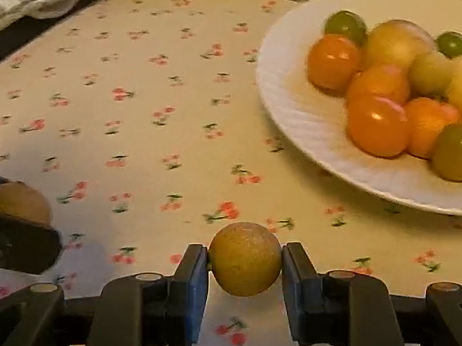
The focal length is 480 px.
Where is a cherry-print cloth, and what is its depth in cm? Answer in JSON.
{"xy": [131, 113], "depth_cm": 31.4}
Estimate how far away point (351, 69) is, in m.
0.267
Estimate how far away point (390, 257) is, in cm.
22.6
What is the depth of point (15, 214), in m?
0.157
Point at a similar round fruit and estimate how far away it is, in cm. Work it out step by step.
Pixel: (377, 122)
Endpoints: (346, 125), (410, 127)
Size in the image = sqrt((410 - 346)^2 + (127 - 125)^2) = 64 px
True size ≈ 3.3 cm
Distance = focal length * true size / size in the image = 480 * 3.3 / 64 = 24.8 cm
